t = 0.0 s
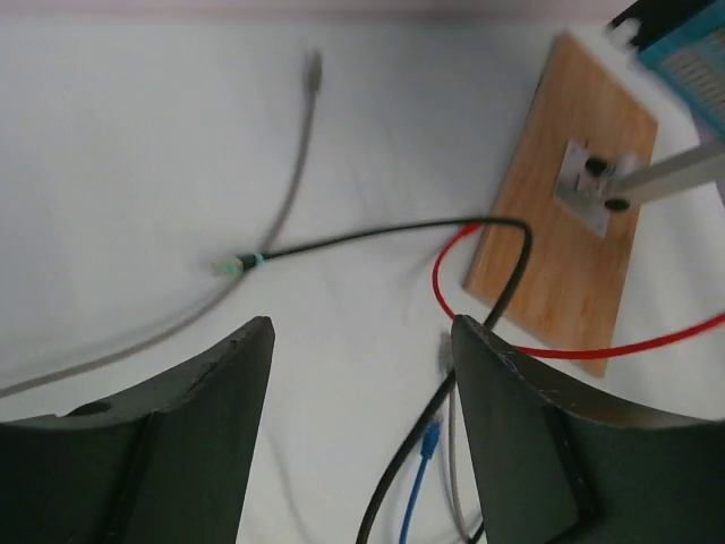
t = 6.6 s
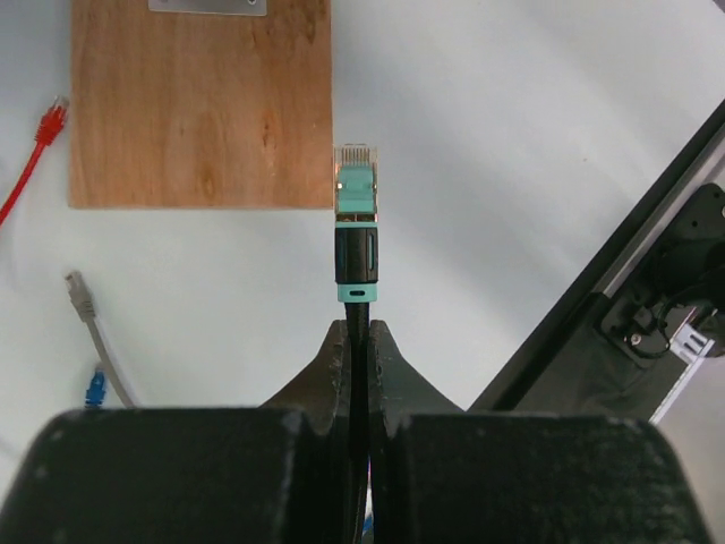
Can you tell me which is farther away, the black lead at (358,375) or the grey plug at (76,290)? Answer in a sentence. The grey plug is farther.
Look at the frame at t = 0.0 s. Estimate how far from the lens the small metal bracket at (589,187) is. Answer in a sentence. It's 21.7 inches away.
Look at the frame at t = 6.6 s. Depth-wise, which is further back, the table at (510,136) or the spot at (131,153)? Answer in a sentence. The table at (510,136) is the farther one.
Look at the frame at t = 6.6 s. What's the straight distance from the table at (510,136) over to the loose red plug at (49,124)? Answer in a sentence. That's roughly 16.2 inches.
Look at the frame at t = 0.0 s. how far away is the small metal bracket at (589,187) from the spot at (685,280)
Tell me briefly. Roughly 9.9 inches in a straight line.
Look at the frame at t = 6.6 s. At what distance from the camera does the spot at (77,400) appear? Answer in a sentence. I'd estimate 14.5 inches.
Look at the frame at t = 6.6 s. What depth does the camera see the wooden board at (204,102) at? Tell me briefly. About 15.0 inches from the camera.
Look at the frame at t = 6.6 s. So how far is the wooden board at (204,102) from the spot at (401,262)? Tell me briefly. Best guess: 8.8 inches.
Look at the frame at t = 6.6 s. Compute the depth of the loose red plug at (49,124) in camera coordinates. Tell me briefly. 14.4 inches from the camera.
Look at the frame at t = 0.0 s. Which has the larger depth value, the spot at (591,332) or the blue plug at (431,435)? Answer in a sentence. The spot at (591,332), it's more distant.
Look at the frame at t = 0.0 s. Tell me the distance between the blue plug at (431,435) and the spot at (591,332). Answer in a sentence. That's roughly 10.1 inches.
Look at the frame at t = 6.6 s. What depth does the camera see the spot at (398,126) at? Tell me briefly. 16.3 inches.
